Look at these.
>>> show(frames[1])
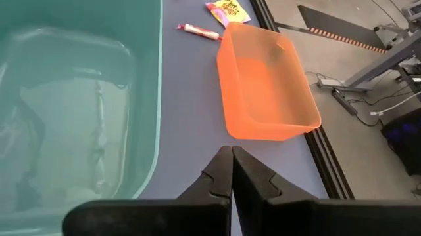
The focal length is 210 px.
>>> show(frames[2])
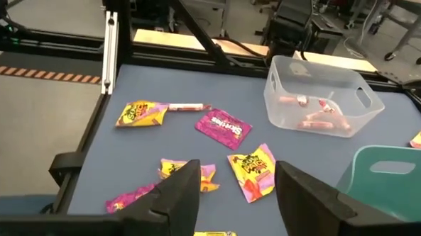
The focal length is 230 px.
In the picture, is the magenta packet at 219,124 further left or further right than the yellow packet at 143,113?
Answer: right
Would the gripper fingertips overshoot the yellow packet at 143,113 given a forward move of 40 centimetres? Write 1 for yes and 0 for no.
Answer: 1
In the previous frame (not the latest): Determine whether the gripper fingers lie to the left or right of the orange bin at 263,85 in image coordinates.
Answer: left
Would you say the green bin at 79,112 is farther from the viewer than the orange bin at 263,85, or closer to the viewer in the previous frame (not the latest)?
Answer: closer
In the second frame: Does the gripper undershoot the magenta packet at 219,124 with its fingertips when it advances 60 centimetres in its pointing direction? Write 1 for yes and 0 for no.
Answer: 0
